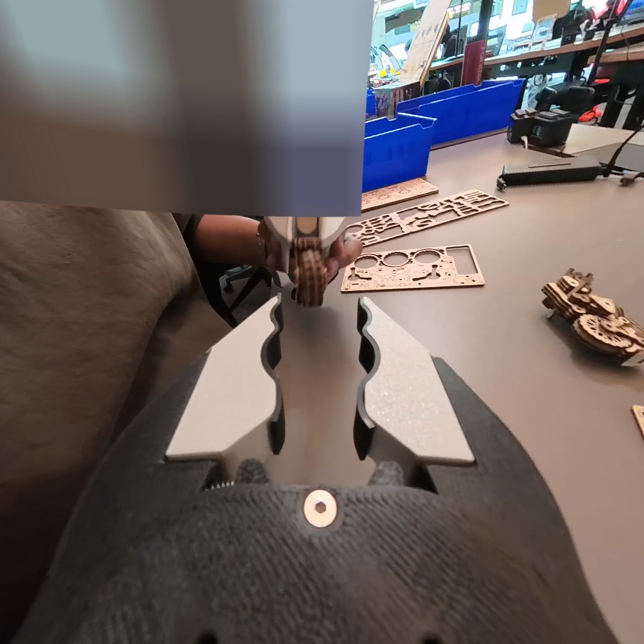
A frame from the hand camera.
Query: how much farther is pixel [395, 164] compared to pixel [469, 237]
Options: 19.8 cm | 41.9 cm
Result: 19.8 cm
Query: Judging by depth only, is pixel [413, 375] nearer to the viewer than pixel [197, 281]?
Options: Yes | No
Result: Yes
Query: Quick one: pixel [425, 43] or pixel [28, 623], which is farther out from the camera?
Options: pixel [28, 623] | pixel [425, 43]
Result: pixel [425, 43]
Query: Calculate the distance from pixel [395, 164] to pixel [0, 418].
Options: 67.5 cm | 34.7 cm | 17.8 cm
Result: 67.5 cm
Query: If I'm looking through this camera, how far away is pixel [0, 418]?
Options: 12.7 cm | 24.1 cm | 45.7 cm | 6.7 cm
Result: 12.7 cm
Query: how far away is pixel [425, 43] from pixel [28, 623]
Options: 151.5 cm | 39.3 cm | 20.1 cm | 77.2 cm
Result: 151.5 cm
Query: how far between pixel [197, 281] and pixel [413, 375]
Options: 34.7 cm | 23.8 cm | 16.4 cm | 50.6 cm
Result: 34.7 cm
